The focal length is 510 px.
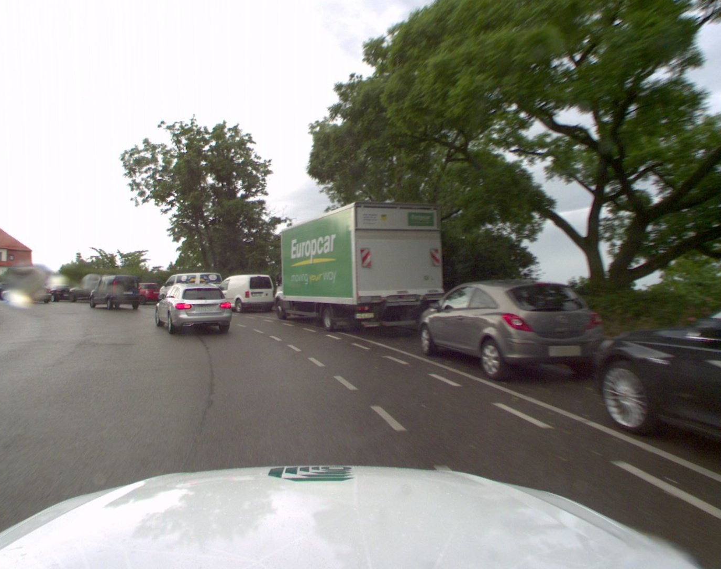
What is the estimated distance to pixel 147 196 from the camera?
3616 cm

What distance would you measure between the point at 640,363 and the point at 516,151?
14.0m

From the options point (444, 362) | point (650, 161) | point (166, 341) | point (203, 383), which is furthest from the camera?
point (650, 161)

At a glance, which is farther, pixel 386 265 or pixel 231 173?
pixel 231 173

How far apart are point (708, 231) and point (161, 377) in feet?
44.1

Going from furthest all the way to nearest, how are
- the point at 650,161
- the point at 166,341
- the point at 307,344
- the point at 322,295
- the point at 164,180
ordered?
the point at 164,180 > the point at 650,161 > the point at 322,295 > the point at 166,341 > the point at 307,344

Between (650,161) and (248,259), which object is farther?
(248,259)

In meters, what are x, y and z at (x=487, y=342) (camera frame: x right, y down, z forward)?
(1.87, 0.86, 8.06)

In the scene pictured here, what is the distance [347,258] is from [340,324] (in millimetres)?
2341

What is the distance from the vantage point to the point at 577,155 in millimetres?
17426

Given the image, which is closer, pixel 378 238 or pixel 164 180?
pixel 378 238

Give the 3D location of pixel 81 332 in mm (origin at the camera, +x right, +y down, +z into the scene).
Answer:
(-8872, 1499, 15092)

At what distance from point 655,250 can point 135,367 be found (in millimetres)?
13675

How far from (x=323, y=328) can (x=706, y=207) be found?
34.5ft

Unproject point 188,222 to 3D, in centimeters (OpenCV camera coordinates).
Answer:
(-1228, -435, 3433)

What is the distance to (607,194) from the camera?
15667mm

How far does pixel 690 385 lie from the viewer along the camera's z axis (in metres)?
4.52

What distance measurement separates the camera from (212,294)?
45.5 ft

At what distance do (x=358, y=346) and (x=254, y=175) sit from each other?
23.6 m

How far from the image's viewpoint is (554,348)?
710cm

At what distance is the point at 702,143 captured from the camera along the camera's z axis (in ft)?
48.0

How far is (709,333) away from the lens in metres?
4.40

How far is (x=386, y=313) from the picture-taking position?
13.5 m
